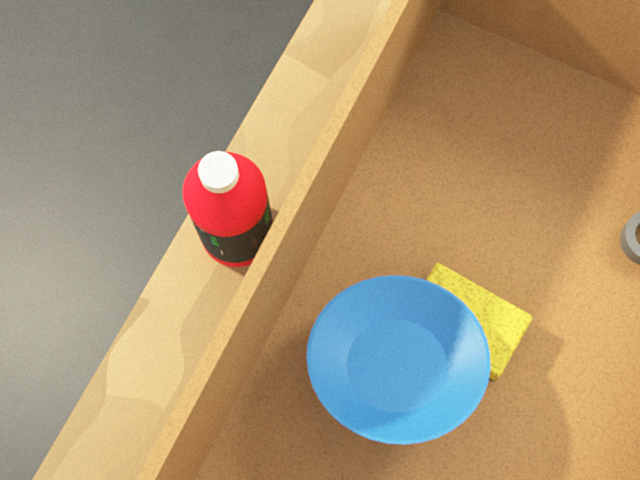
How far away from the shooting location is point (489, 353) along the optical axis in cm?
84.5

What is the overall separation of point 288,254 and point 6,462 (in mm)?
1029

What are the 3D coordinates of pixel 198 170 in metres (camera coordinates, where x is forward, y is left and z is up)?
(0.826, 0.099, 0.057)

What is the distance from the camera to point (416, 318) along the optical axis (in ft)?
2.888

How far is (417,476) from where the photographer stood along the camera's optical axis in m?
0.877

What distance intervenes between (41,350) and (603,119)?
1.090m

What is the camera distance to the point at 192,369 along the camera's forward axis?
2.986 ft

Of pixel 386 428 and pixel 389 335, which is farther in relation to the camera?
pixel 389 335

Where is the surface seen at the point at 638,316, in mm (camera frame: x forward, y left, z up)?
(914, -287, -69)

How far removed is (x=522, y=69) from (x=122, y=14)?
3.603 ft

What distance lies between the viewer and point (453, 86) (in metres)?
0.983

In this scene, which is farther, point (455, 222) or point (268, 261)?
point (455, 222)

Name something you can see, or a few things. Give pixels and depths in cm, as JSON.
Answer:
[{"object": "bottle", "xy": [228, 207], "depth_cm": 81.4}]

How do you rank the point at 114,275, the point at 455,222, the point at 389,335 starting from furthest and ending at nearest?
the point at 114,275 > the point at 455,222 > the point at 389,335

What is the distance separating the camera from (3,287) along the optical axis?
1.744 m

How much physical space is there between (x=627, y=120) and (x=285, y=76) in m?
0.332

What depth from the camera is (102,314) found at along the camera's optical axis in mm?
1727

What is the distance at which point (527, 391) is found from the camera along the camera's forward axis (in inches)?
35.30
